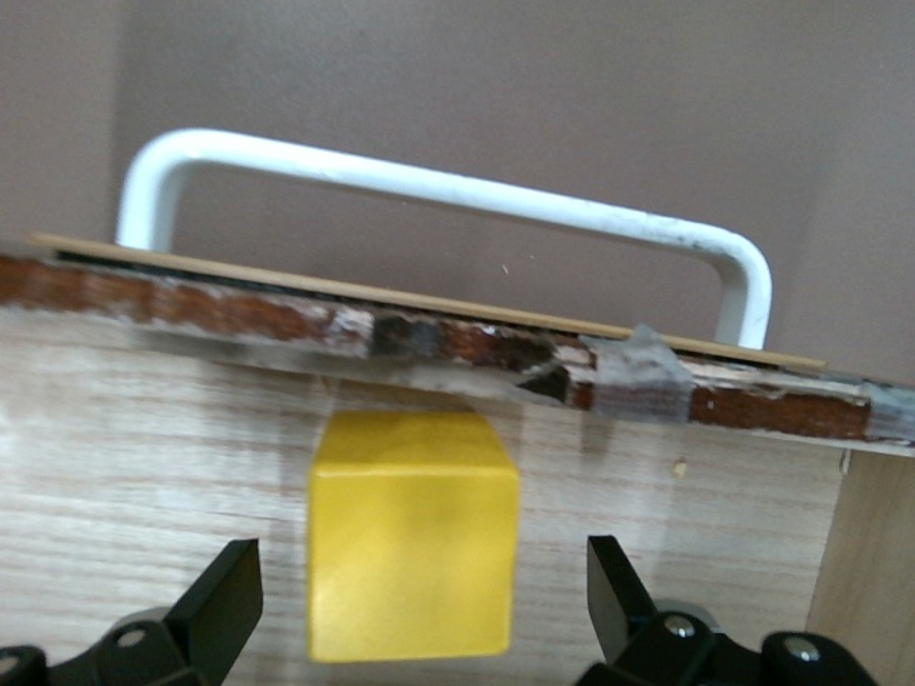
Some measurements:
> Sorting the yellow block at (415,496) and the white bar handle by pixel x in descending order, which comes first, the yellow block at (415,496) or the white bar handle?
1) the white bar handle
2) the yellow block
2
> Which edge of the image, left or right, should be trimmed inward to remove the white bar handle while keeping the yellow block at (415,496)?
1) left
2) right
1
